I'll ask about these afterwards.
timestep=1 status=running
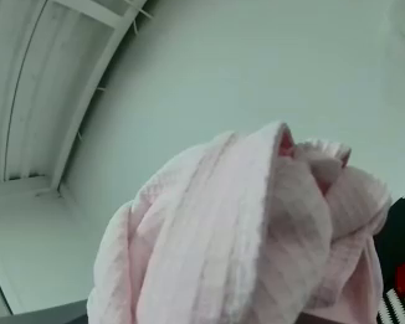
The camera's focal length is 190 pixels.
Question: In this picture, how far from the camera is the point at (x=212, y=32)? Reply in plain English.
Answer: The camera is separated from the point at (x=212, y=32) by 1.22 m.

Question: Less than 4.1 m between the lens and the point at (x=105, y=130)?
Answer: yep

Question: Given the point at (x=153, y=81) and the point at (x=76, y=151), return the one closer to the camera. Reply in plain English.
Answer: In this photo, of the point at (x=153, y=81) and the point at (x=76, y=151), the one closer to the camera is the point at (x=153, y=81).

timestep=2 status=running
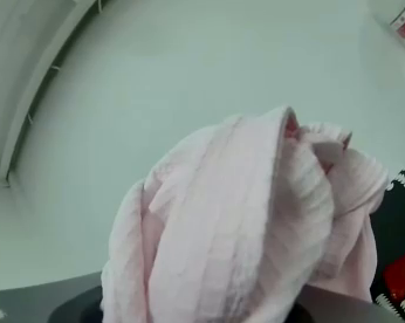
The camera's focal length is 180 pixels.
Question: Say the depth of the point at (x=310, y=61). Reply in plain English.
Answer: The distance from the camera to the point at (x=310, y=61) is 0.74 m.

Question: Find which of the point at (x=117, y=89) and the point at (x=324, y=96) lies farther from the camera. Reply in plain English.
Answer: Seen from the camera, of the point at (x=117, y=89) and the point at (x=324, y=96) the further one is the point at (x=117, y=89).

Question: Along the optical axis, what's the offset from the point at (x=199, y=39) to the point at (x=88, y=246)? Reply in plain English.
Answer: The depth of the point at (x=88, y=246) exceeds that of the point at (x=199, y=39) by 0.23 m.

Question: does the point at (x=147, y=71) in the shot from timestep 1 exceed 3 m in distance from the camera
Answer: nope

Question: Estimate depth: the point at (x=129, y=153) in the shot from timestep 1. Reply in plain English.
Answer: The point at (x=129, y=153) in the shot from timestep 1 lies at roughly 1.57 m from the camera.

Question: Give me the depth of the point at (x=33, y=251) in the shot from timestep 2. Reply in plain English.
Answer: From where the picture was taken, the point at (x=33, y=251) in the shot from timestep 2 is about 1.41 m away.

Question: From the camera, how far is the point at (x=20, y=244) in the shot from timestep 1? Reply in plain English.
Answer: The estimated depth of the point at (x=20, y=244) in the shot from timestep 1 from the camera is 1.26 m.

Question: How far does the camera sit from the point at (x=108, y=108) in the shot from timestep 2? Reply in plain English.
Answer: Judging by eye, the point at (x=108, y=108) in the shot from timestep 2 is 1.05 m from the camera.

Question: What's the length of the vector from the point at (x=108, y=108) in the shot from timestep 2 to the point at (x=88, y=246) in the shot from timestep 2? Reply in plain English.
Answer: In the real scene, the point at (x=108, y=108) in the shot from timestep 2 and the point at (x=88, y=246) in the shot from timestep 2 are separated by 1.05 m, point to point.

